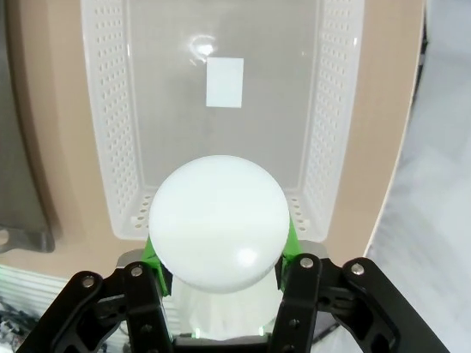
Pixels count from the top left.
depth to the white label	30.0cm.
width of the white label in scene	3.5cm.
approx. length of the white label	5.0cm.
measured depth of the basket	26.1cm.
